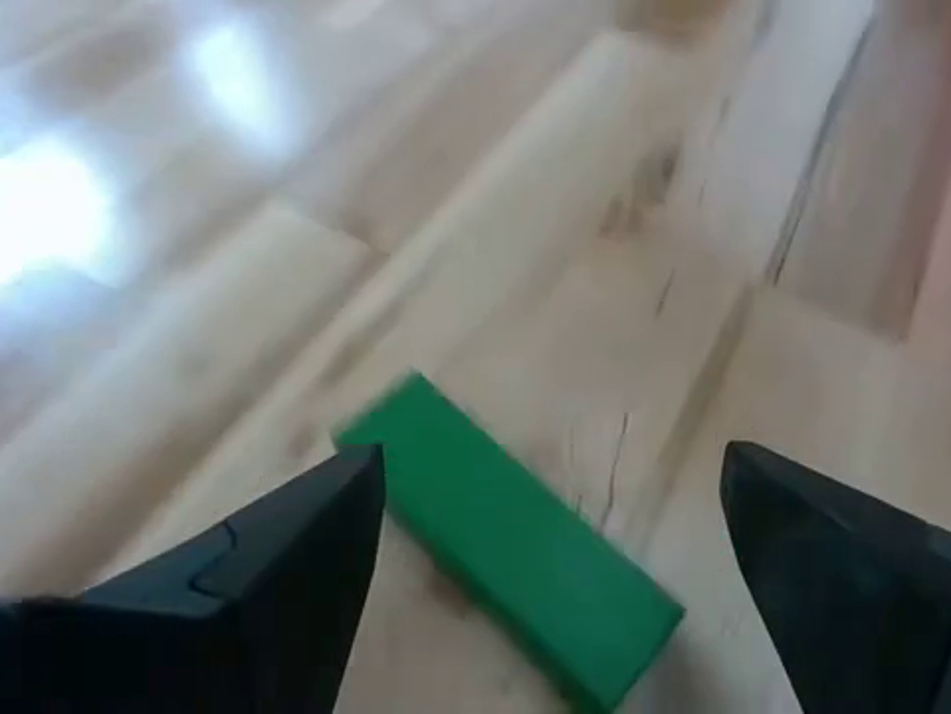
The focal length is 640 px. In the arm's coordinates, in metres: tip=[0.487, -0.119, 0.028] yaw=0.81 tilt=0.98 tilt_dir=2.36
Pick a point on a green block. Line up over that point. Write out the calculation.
Green block: at (508, 540)
Spot straight below the gripper: (550, 520)
Offset right in the picture ~ -0.009 m
Offset up in the picture ~ -0.004 m
Picture right, in the arm's axes = (cos(yaw), sin(yaw)) = (cos(0.81), sin(0.81)) = (0.689, 0.724)
Picture up, in the arm's axes = (-sin(yaw), cos(yaw)) = (-0.724, 0.689)
Move = offset right * picture right + offset up * picture up = -0.009 * (0.689, 0.724) + (-0.004) * (-0.724, 0.689) = (-0.003, -0.009) m
Goal = tip + move = (0.487, -0.119) + (-0.003, -0.009) = (0.484, -0.128) m
Length of the move = sqrt((-0.003)**2 + (-0.009)**2) = 0.009 m
Lined up before the move (within 0.02 m)? 0.009 < 0.02, so yes
